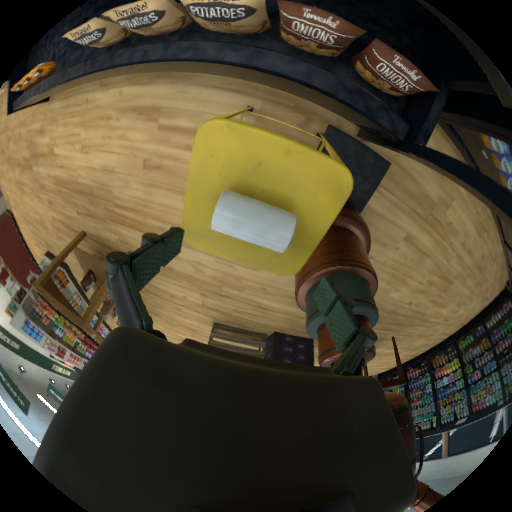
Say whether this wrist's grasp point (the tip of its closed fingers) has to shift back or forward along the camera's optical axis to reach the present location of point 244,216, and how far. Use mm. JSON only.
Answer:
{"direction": "forward", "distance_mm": 86}

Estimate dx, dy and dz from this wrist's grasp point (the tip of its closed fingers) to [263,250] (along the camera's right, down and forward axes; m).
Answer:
(0.018, -0.019, 0.202)

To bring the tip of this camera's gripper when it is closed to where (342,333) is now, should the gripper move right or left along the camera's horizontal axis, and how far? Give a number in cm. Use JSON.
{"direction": "right", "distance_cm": 6.6}

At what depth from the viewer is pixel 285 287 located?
1.44 metres

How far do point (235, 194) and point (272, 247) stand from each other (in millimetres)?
99

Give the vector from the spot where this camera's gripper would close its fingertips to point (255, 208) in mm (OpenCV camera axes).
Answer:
(2, -77, 90)

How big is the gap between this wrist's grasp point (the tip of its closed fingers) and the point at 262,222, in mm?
106

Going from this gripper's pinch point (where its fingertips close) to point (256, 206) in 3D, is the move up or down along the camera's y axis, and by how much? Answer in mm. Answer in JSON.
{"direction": "up", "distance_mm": 80}

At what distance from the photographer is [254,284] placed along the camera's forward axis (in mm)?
1459

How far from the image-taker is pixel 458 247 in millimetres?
898

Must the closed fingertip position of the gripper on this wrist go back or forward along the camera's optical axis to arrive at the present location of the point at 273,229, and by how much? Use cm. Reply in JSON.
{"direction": "forward", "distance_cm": 9.2}

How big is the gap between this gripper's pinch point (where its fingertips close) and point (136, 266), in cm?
10.3

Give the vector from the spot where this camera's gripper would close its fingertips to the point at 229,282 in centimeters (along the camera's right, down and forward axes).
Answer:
(-21.3, 20.8, 131.3)

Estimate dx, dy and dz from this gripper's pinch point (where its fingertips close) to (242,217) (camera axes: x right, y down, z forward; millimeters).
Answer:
(-16, -63, 86)

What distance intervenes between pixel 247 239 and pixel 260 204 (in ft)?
0.19

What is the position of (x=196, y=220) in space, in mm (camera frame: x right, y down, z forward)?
(-116, -69, 343)

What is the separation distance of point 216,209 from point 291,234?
114 millimetres

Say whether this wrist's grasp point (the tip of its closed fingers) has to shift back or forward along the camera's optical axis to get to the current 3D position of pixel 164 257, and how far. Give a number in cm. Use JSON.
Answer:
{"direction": "back", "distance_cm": 3.8}

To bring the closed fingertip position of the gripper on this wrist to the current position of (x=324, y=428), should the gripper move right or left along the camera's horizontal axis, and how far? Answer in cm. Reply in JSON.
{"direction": "right", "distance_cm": 1.9}

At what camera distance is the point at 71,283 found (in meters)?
2.02
